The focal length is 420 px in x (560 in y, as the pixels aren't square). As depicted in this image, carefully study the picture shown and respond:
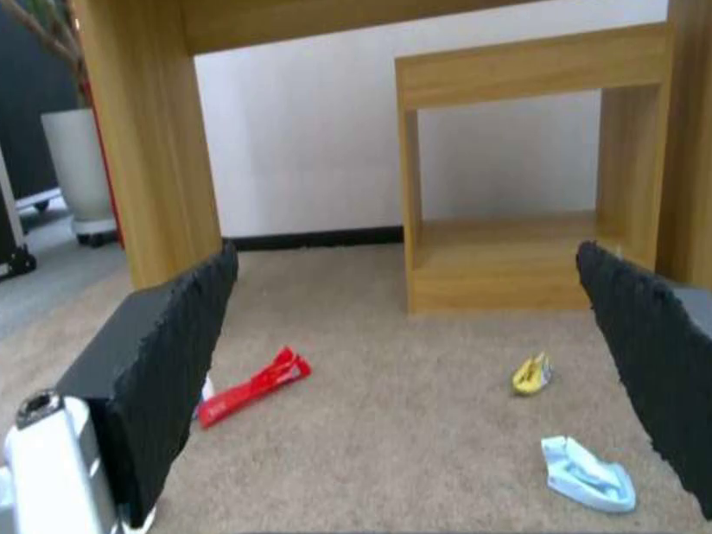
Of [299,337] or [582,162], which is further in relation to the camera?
[582,162]

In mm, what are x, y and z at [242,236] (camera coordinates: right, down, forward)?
(-456, -94, 1680)

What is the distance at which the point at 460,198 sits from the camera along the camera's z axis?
146.3 cm

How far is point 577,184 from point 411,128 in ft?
2.139

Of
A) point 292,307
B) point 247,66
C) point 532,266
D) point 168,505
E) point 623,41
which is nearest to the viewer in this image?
point 168,505

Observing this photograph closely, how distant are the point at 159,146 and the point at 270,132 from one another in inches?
19.92

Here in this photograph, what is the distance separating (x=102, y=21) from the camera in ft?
3.100

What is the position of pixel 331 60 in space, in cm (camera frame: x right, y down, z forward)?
(-8.7, -55.3, 145.9)

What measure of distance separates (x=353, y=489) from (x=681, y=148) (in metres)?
0.940

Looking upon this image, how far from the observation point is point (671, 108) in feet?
3.126

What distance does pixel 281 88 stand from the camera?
1519 millimetres

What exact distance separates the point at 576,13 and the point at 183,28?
122.1cm

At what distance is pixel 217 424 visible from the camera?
824mm

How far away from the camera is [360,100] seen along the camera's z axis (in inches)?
57.79

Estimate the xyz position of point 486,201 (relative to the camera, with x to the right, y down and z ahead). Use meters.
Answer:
(0.468, -0.175, 1.445)

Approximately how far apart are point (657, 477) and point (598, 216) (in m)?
0.783

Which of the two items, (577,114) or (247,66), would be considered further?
(247,66)

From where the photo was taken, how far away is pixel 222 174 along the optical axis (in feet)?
5.379

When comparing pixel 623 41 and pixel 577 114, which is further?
pixel 577 114

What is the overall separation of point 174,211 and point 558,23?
4.139ft

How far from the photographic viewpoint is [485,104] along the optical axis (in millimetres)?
1377

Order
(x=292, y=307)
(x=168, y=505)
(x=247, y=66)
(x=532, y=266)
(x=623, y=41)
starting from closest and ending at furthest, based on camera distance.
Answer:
(x=168, y=505) < (x=623, y=41) < (x=532, y=266) < (x=292, y=307) < (x=247, y=66)

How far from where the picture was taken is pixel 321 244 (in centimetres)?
160.4
